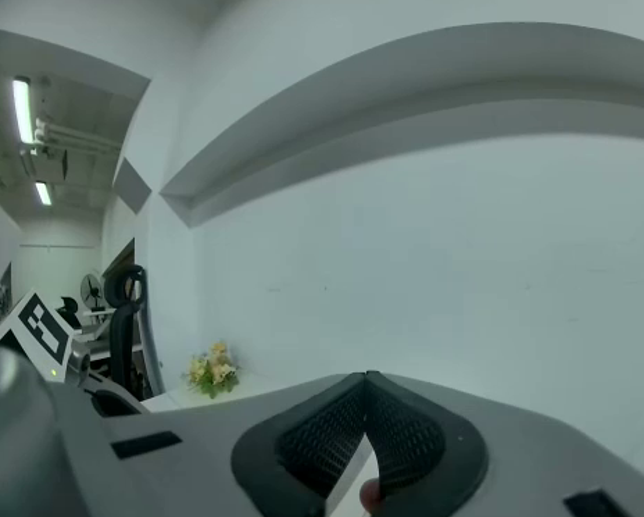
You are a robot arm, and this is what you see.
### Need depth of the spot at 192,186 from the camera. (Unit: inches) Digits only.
32.5

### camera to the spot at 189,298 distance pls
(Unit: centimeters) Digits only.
89.5

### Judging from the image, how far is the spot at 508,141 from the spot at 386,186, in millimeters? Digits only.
275

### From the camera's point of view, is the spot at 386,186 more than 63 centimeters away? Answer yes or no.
no

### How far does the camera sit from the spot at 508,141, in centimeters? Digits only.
28.3

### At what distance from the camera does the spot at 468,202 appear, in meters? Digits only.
0.331

